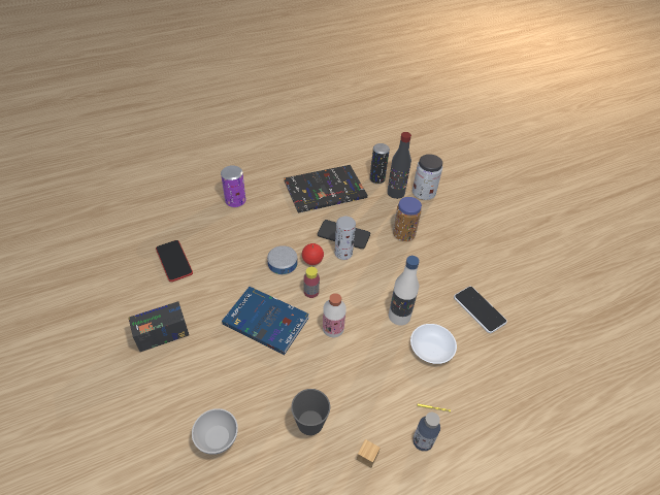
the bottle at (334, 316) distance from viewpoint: 1.27 meters
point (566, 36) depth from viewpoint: 2.50 meters
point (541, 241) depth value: 1.59 meters
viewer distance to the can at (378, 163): 1.67 meters
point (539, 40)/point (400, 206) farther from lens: point (539, 40)
